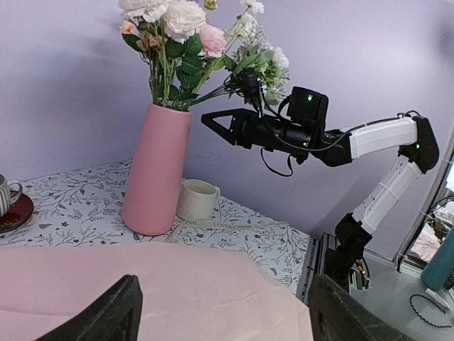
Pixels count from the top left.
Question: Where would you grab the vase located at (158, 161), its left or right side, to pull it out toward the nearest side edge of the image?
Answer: left

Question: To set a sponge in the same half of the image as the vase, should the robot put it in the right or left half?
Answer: left

